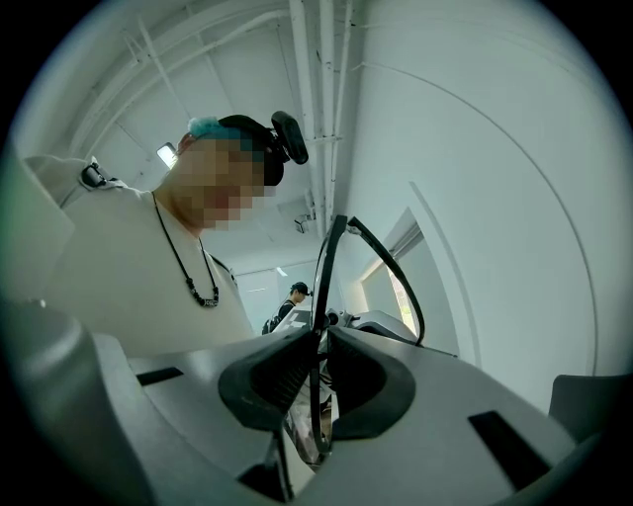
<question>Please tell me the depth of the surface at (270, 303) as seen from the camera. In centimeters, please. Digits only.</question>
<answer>279.1</answer>
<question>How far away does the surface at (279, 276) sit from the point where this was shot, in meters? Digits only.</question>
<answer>2.938</answer>
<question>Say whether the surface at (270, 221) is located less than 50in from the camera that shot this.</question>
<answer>no</answer>
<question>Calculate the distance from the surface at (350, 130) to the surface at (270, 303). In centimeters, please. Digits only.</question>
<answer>299.0</answer>
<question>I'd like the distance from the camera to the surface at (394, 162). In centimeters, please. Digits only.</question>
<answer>79.5</answer>
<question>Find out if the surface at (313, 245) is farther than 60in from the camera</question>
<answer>yes</answer>
